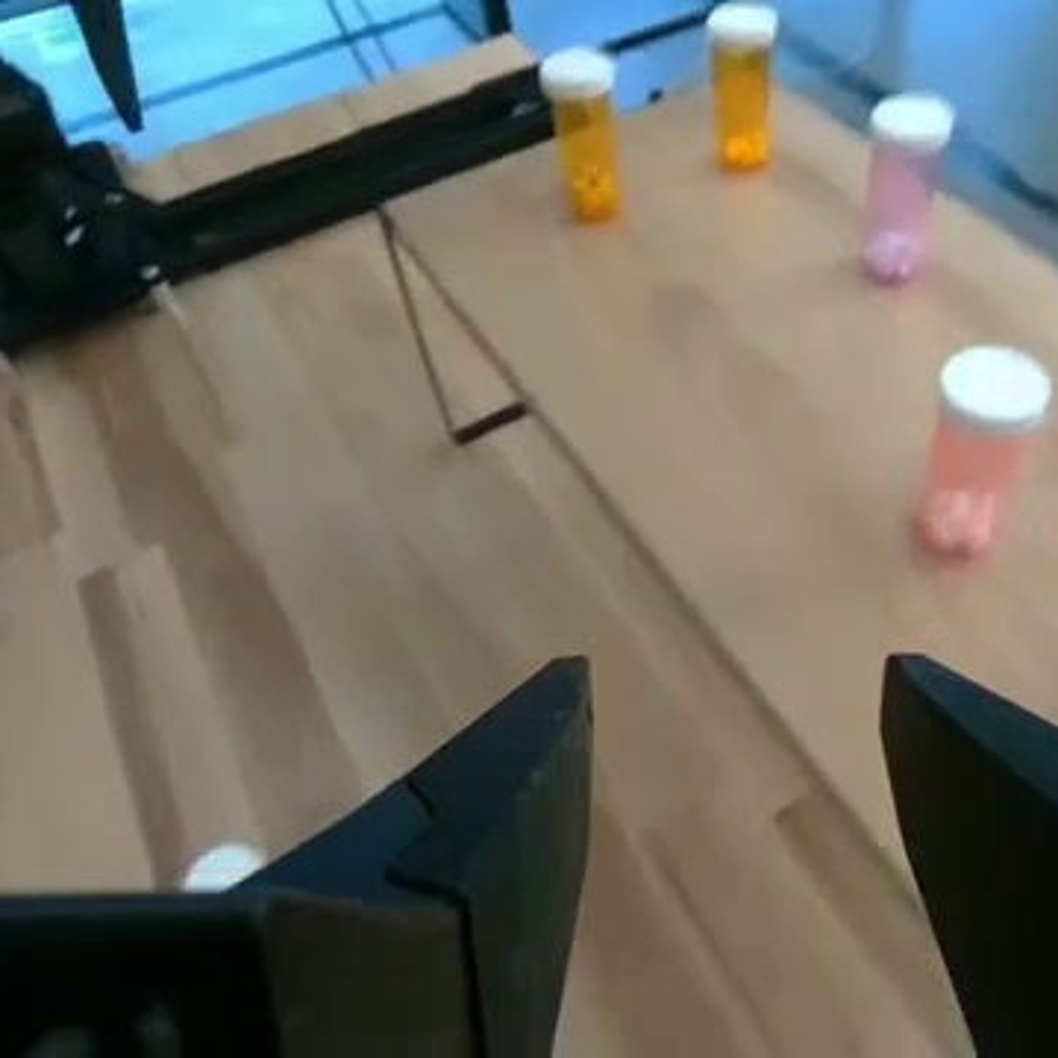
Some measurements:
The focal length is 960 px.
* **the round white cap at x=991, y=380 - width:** 2.7cm
